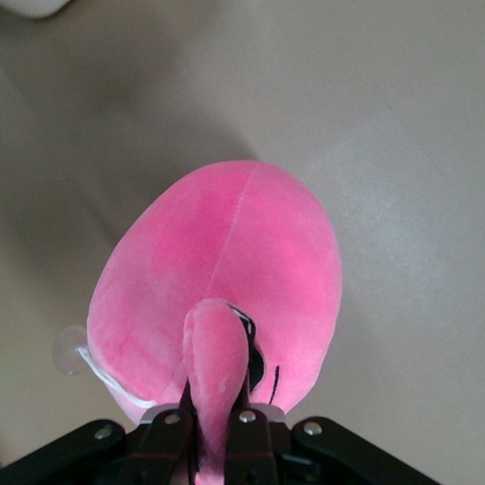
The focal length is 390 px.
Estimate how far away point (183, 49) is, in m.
0.41
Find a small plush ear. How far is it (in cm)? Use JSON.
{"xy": [216, 348], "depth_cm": 14.5}
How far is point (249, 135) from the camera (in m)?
0.41
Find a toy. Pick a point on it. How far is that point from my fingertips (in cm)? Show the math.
Where the fingertips would meet: pixel (219, 386), depth ~ 16.4 cm
Toy: pixel (234, 245), depth ~ 20.0 cm
Ahead = object depth - fingertip depth = 20.0 - 16.4 = 3.6 cm
Right of the fingertips ~ 0.6 cm
Down from the fingertips ~ -5.9 cm
Distance = sqrt(ahead**2 + right**2 + down**2) = sqrt(3.6**2 + 0.6**2 + (-5.9)**2) = 6.9 cm
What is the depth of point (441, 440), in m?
0.43
